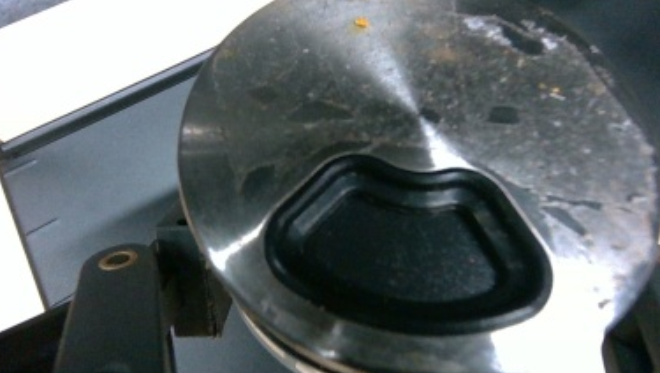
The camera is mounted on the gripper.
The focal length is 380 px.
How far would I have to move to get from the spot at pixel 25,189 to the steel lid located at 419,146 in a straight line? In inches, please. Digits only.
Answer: 8.9
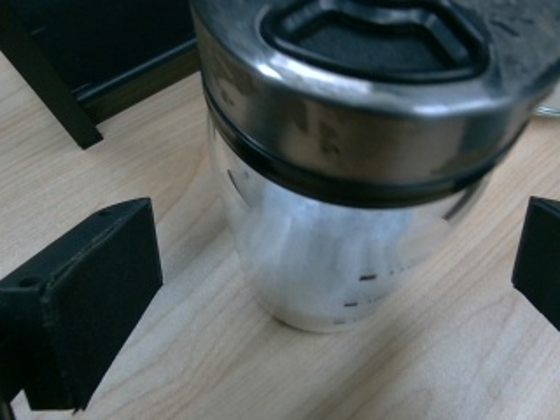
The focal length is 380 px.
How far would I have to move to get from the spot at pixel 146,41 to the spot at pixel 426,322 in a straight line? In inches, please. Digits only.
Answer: 7.1
